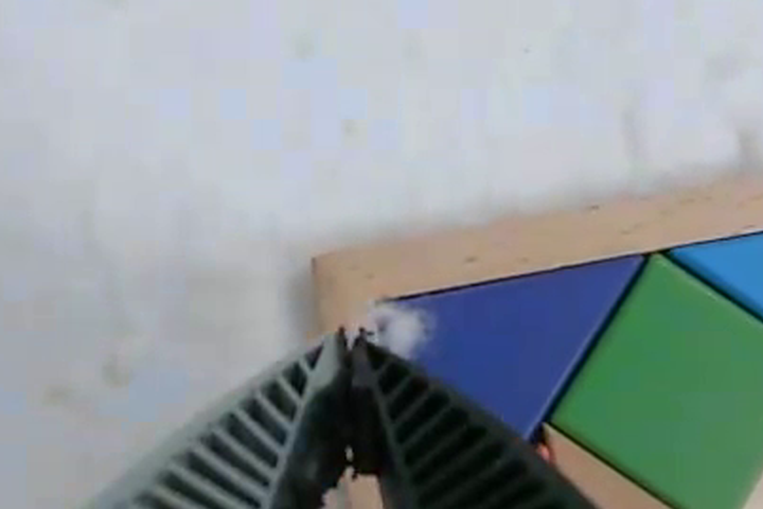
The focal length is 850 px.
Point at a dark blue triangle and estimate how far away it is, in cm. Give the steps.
Pixel: (521, 335)
Opposite edges: (516, 278), (543, 417)
Apparent size = √((543 − 516)² + (417 − 278)²) = 142 px
Physical size ≈ 2.4 cm
Depth = focal length × physical size / apparent size = 850 × 2.4 / 142 = 14.4 cm
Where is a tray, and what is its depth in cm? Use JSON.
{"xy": [625, 229], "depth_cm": 15.5}
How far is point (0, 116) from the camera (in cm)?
15.8
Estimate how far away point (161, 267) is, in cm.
15.5
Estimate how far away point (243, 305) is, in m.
0.155
